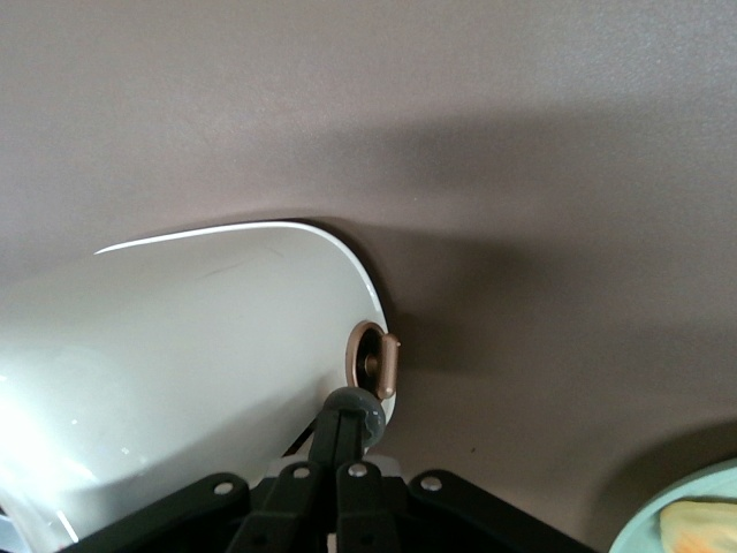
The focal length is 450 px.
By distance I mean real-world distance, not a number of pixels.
distance from the point at (587, 44) to the point at (151, 74): 0.232 m
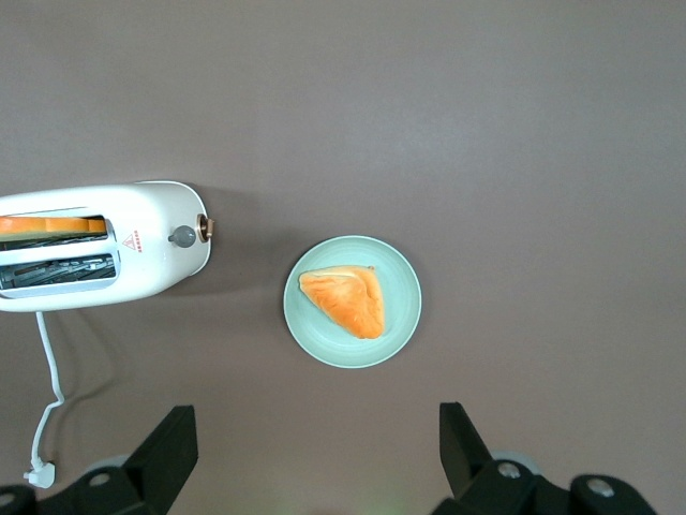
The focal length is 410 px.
distance from the point at (572, 52) to the point at (21, 278): 0.755 m
